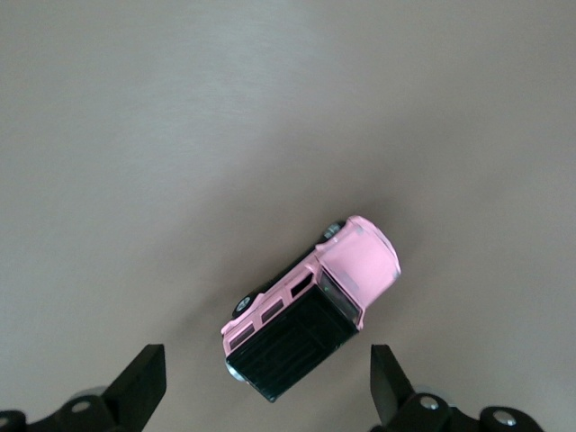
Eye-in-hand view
Robot, is the pink jeep toy at (310, 310) under 2 centimeters from your finger tips? -> No
